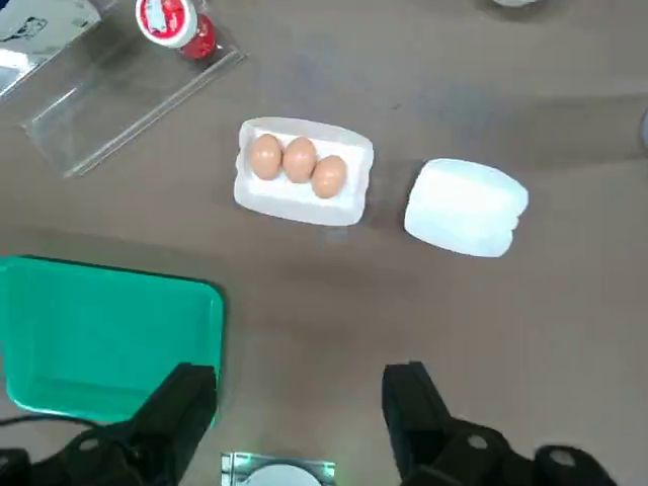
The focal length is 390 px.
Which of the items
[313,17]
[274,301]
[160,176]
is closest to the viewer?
[313,17]

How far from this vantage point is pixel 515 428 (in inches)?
25.41

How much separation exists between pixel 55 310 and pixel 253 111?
1.436ft

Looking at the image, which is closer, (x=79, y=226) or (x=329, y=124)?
(x=329, y=124)

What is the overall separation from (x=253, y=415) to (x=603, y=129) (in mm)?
665

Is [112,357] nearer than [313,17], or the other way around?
[313,17]

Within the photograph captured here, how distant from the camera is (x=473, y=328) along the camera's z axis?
59.4 cm

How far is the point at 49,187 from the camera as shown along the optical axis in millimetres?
549

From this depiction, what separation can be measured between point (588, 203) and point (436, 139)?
23.2 centimetres

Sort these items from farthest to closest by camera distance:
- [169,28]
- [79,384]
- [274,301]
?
[79,384]
[274,301]
[169,28]

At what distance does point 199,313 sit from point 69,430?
1.105 ft

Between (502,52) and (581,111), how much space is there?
0.13 meters

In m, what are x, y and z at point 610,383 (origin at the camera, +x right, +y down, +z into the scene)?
(0.450, 0.217, 0.617)

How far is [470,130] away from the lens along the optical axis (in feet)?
1.68

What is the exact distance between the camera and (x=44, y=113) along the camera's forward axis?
0.52 m

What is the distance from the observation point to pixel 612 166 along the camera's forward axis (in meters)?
0.52

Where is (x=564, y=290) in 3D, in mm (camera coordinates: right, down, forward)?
(350, 63, 573)

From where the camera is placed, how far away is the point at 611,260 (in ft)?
1.83

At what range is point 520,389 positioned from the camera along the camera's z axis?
0.62 m

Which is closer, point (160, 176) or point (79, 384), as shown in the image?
point (160, 176)

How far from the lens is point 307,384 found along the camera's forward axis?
24.72 inches

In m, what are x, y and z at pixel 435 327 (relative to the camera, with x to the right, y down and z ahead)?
(0.165, 0.122, 0.595)

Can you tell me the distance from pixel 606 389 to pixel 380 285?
0.41 metres
